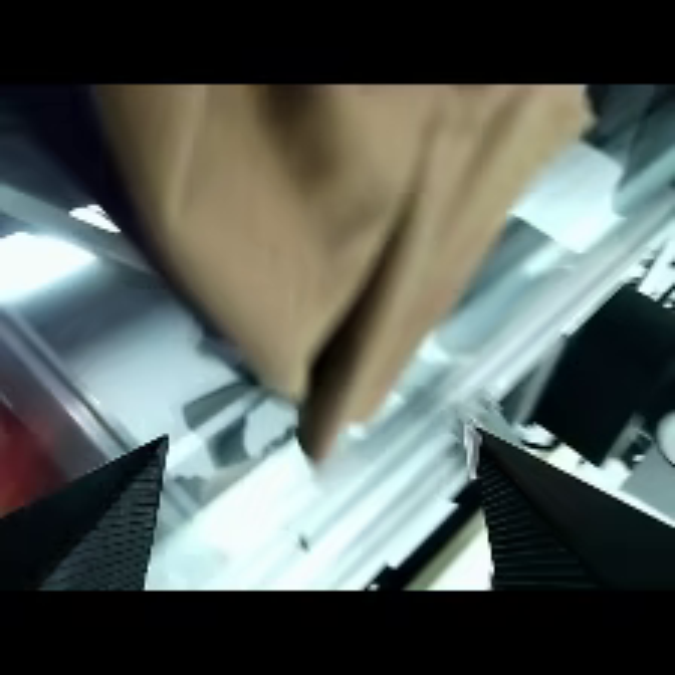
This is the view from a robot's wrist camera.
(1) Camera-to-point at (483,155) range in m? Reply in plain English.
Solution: The depth is 0.30m.
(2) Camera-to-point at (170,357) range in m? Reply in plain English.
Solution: The depth is 0.24m.
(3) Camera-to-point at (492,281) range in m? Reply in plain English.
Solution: The depth is 0.41m.
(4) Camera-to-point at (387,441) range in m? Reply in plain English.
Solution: The depth is 0.44m.
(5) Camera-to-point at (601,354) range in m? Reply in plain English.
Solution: The depth is 0.55m.
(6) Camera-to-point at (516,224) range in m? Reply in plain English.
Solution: The depth is 0.40m.
